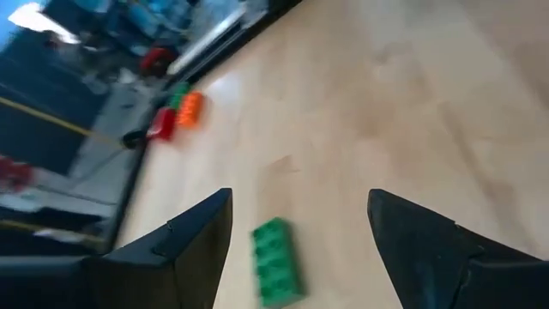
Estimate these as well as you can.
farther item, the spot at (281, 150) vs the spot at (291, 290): the spot at (281, 150)
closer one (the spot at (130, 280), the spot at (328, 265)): the spot at (130, 280)
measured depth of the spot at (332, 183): 0.239 m
